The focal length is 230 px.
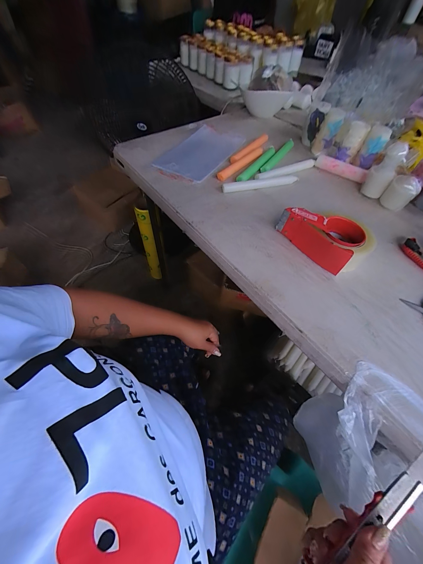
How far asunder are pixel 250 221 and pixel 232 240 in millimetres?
70

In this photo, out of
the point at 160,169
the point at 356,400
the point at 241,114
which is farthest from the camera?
the point at 241,114

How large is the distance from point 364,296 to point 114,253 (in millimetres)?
1368

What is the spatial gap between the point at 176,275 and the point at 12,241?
41.39 inches

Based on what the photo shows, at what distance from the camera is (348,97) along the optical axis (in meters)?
0.883

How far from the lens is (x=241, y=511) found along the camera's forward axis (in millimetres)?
363

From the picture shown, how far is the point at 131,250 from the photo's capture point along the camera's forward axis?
149.0 cm

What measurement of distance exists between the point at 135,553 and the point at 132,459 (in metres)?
0.050

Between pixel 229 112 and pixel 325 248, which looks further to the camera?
pixel 229 112

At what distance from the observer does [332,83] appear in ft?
3.106

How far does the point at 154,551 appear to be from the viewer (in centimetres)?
14.8

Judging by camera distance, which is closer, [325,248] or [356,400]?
[356,400]

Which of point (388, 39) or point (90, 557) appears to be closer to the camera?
point (90, 557)

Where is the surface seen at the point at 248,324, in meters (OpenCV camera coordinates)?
(0.158, 0.180, 0.982)

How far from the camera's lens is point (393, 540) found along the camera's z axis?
0.969ft

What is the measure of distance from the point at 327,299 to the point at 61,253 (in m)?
1.526

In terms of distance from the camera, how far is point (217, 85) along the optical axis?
1043mm

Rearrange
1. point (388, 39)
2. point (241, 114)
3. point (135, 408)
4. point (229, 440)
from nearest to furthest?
point (135, 408) → point (229, 440) → point (241, 114) → point (388, 39)

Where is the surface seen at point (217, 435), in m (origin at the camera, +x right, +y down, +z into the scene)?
(0.010, 0.279, 0.418)

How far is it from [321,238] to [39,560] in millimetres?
476

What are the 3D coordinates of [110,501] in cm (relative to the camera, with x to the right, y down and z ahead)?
(-6.9, 15.0, 15.7)

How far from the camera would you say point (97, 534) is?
0.142 m

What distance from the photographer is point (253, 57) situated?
0.942m
